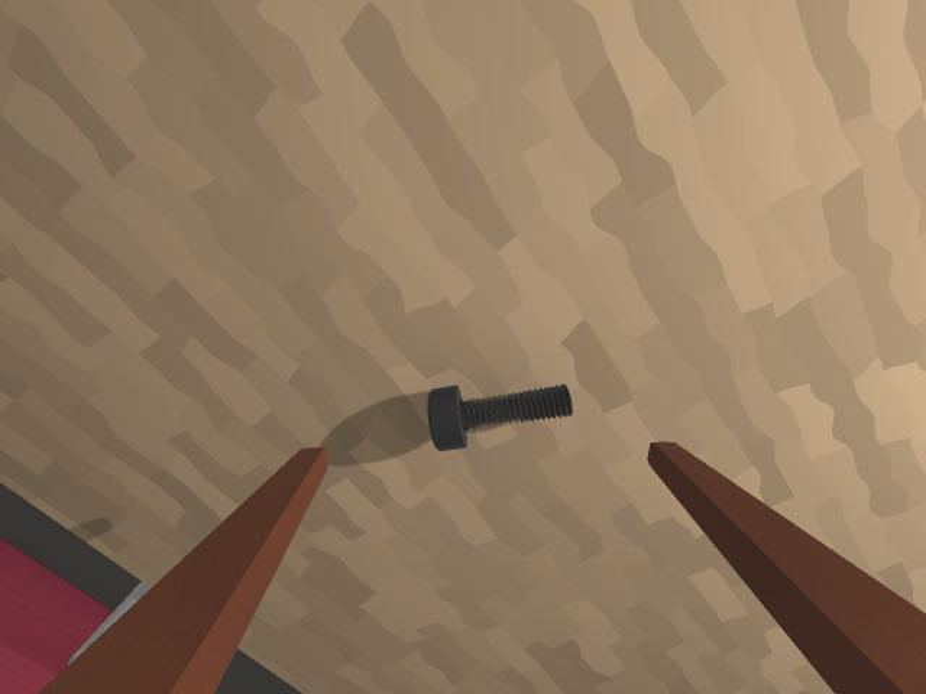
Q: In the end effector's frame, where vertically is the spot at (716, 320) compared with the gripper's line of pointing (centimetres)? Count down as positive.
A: -0.8
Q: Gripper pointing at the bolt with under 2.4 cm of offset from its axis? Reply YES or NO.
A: NO.
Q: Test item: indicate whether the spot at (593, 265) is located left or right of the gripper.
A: right
